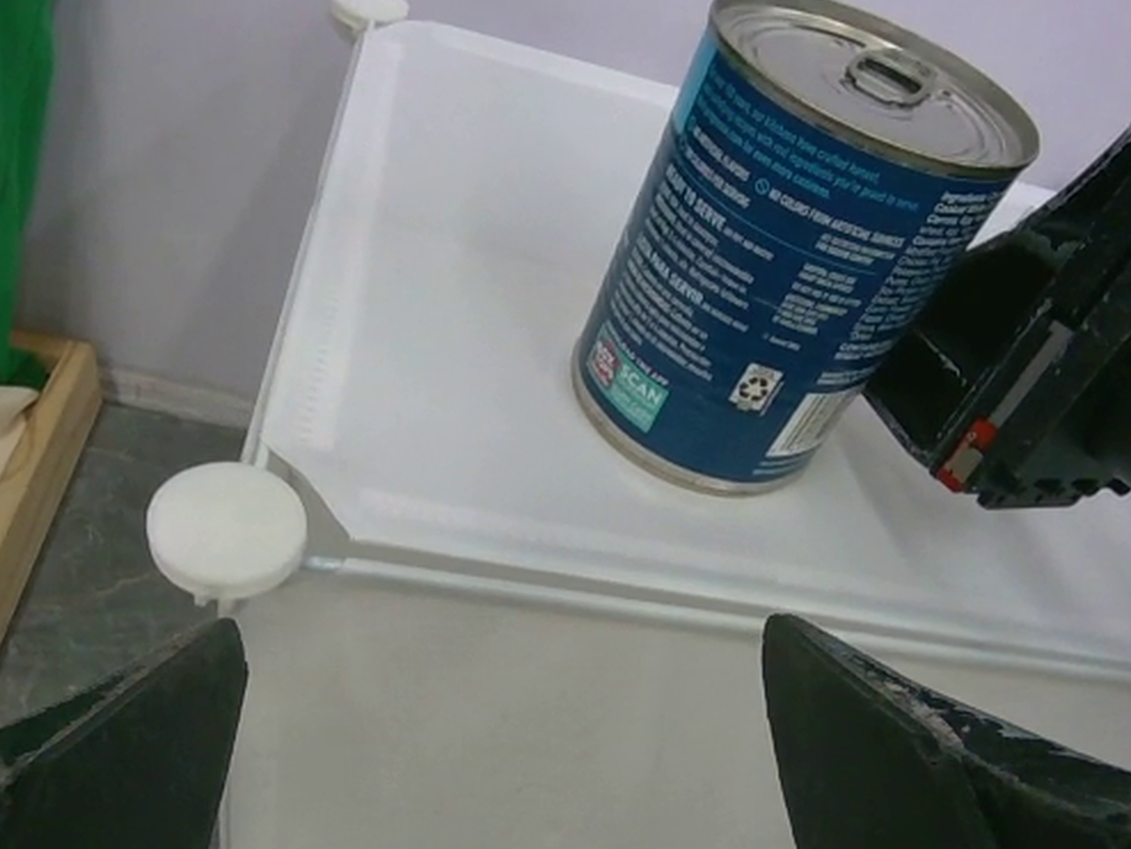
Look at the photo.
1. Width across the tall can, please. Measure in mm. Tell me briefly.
Somewhere near 77 mm.
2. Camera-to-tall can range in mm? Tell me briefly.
Approximately 194 mm.
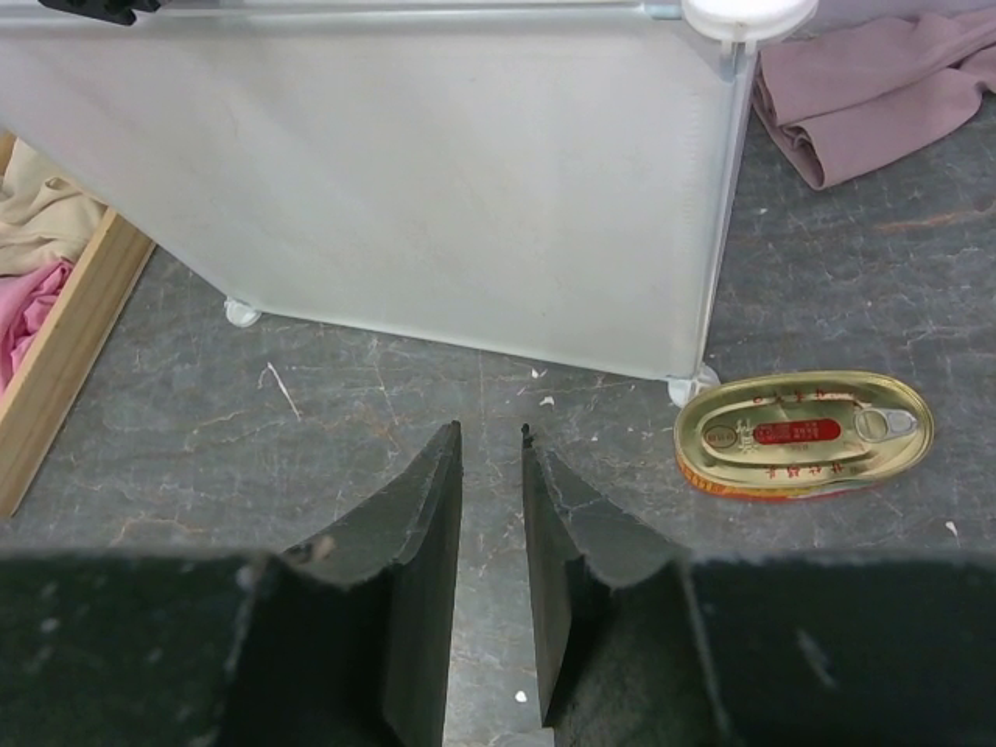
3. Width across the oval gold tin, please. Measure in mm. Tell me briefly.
Somewhere near 77 mm.
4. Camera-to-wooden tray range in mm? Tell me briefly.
Approximately 549 mm.
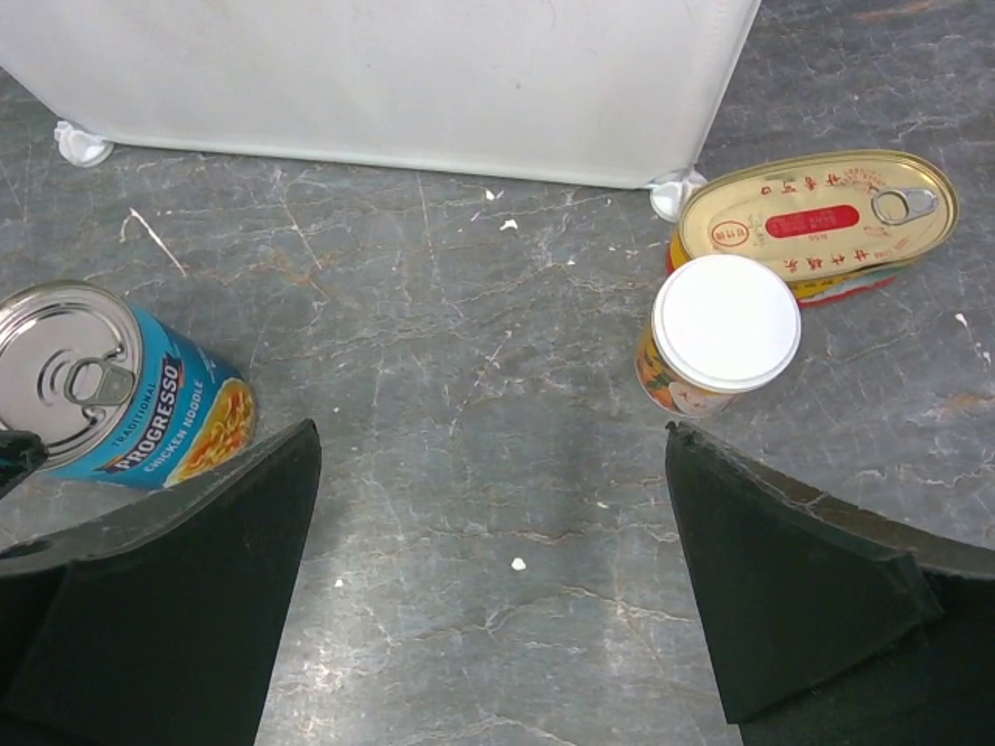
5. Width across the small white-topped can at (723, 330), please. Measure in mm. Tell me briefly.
Somewhere near 86 mm.
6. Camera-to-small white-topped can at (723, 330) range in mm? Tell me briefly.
Approximately 275 mm.
